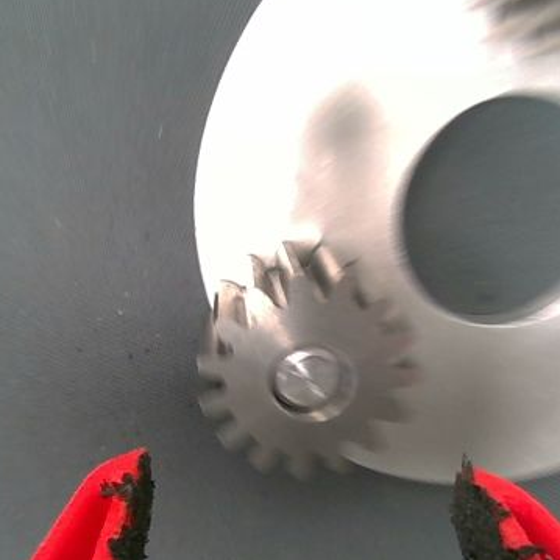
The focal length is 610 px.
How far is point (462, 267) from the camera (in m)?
0.143
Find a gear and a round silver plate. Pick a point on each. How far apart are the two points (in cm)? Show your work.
Gear: at (304, 364), depth ~ 12.2 cm
Round silver plate: at (370, 39), depth ~ 12.0 cm
Difference across the image ~ 6.6 cm
Depth difference = 12.2 - 12.0 = 0.2 cm
Distance = sqrt(difference across the image**2 + depth difference**2) = sqrt(6.6**2 + 0.2**2) = 6.6 cm
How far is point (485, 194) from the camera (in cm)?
13.7
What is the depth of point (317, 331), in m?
0.121
